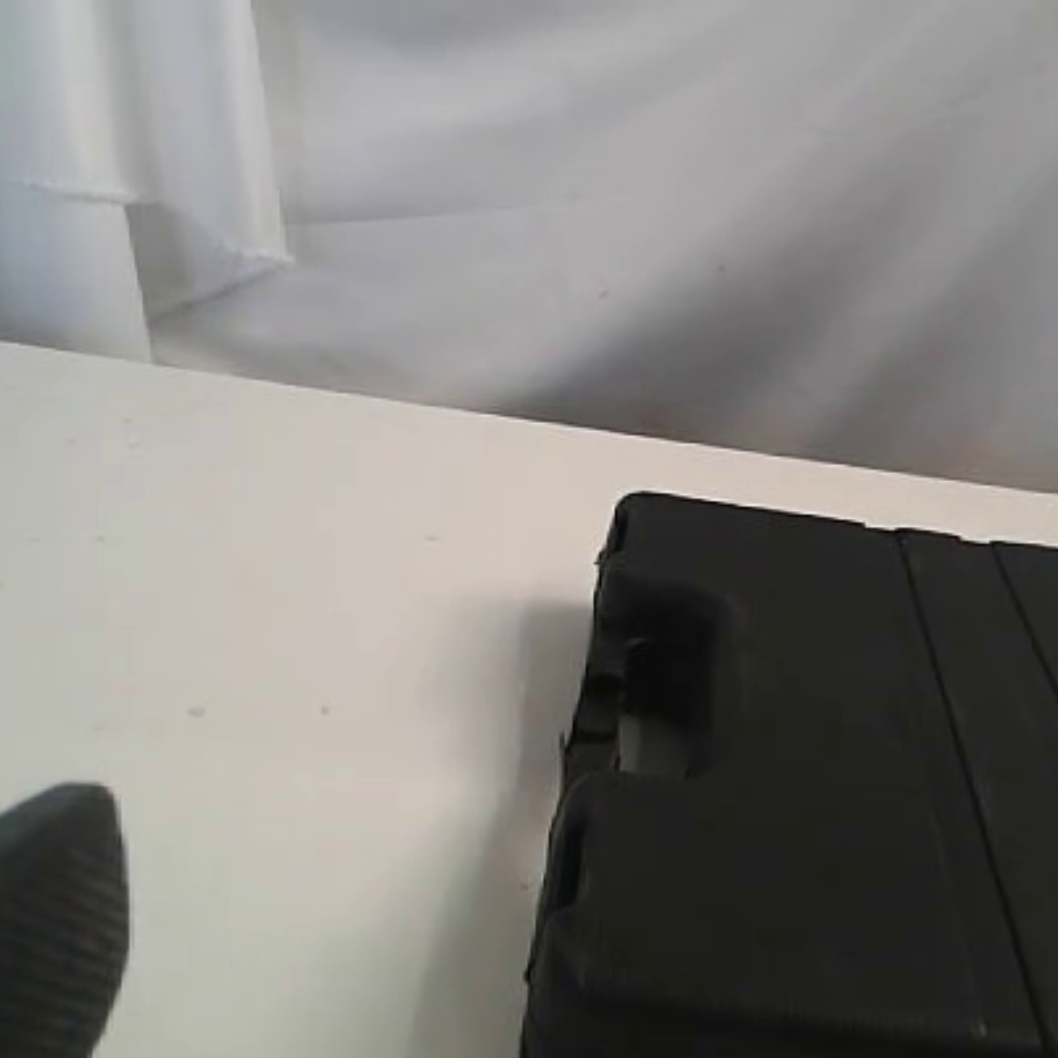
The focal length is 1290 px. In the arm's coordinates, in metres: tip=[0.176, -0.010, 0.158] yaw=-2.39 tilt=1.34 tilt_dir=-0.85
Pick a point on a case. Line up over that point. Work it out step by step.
Case: at (893, 848)
Spot straight below the gripper: below the picture
Offset right in the picture: about 0.084 m
Offset up in the picture: about 0.161 m
Picture right, in the arm's axes = (cos(yaw), sin(yaw)) = (cos(-2.39), sin(-2.39)) = (-0.731, -0.683)
Picture up, in the arm's axes = (-sin(yaw), cos(yaw)) = (0.683, -0.731)
Move = offset right * picture right + offset up * picture up = 0.084 * (-0.731, -0.683) + 0.161 * (0.683, -0.731) = (0.049, -0.175) m
Goal = tip + move = (0.176, -0.010) + (0.049, -0.175) = (0.225, -0.185) m
Distance to move = sqrt(0.049^2 + (-0.175)^2) = 0.182 m
Already lined up (within 0.02 m)? 0.182 >= 0.02, so no
